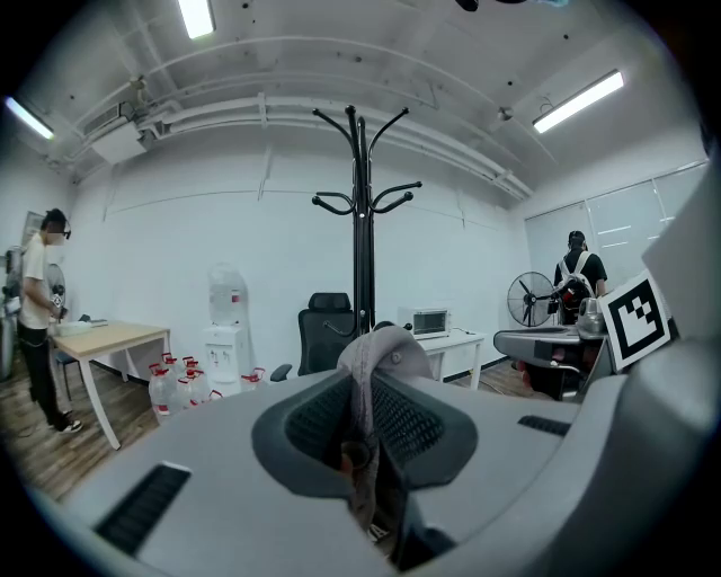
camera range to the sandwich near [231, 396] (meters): not in the image
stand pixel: [362, 224]
